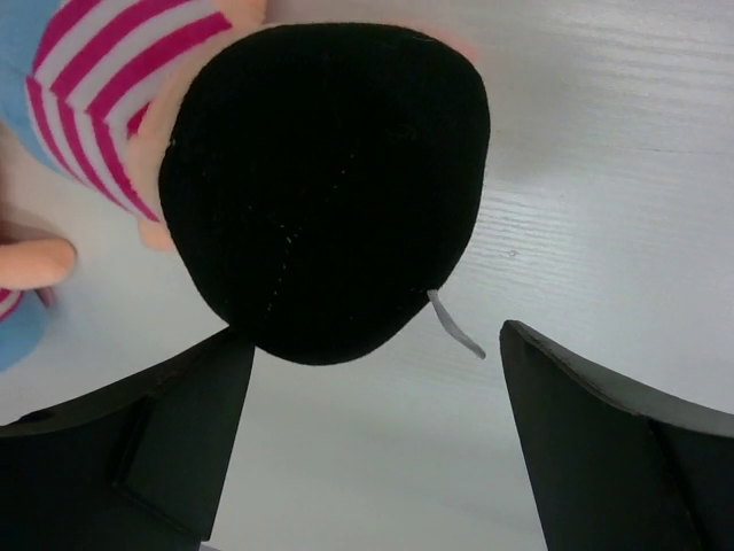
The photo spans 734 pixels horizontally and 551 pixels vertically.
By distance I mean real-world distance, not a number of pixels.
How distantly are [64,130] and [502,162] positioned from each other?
0.154 m

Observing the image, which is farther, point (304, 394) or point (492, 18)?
point (304, 394)

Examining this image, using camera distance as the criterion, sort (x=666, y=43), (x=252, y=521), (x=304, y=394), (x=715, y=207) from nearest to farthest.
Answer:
(x=666, y=43), (x=715, y=207), (x=304, y=394), (x=252, y=521)

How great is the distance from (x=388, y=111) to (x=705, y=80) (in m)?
0.120

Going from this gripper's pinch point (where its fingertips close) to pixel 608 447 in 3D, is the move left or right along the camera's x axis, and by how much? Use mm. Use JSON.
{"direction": "right", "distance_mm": 41}

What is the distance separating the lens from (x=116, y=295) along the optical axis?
0.277m

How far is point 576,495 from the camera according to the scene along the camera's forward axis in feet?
0.305

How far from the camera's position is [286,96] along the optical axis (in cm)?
11.1

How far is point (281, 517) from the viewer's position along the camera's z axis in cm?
38.1

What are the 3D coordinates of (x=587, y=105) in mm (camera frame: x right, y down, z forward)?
(79, -63, 163)

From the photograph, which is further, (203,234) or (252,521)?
(252,521)

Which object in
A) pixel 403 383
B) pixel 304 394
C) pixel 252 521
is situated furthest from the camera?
pixel 252 521

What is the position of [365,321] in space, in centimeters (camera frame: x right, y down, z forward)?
(-0.2, 1.3, 13.0)

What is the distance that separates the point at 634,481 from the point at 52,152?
0.590 feet

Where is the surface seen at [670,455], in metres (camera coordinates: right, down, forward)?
(0.042, 0.025, 0.062)

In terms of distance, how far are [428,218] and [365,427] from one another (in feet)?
0.676

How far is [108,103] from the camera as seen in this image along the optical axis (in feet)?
0.419

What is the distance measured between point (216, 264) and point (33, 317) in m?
0.212

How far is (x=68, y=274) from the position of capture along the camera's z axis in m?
0.276

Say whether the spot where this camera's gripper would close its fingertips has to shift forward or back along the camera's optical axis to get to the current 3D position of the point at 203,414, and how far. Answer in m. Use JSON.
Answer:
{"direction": "back", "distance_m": 0.041}

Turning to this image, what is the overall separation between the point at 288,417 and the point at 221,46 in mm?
238

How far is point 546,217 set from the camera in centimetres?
18.9

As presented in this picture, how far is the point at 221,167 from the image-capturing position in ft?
0.389

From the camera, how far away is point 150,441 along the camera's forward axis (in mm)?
84

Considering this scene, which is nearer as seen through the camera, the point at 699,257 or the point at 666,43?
the point at 666,43

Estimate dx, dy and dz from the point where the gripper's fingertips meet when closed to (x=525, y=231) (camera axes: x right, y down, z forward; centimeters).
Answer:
(6.6, -3.9, 4.5)

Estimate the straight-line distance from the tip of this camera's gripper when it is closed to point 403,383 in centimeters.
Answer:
12.1
